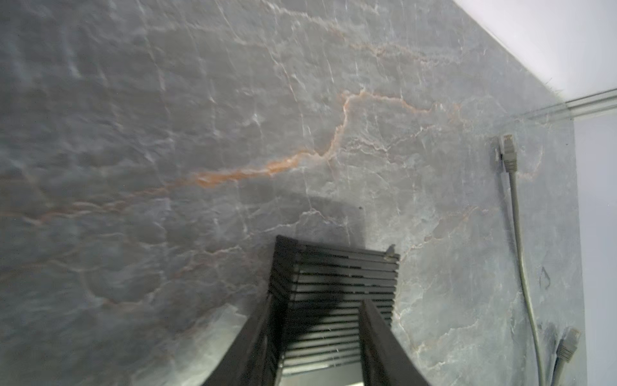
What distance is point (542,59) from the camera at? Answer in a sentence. From where the picture was taken, point (542,59) is about 13.6 in away.
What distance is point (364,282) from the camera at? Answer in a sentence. From where the picture was taken, point (364,282) is about 4.4 in away.
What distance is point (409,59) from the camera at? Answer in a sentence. From where the picture was taken, point (409,59) is about 7.2 in away.
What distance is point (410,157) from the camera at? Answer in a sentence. From where the picture was taken, point (410,157) is about 6.9 in away.
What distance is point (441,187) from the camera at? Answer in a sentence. From where the picture was taken, point (441,187) is about 7.7 in away.
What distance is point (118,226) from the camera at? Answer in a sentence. From where the picture was taken, point (118,226) is about 3.3 in away.
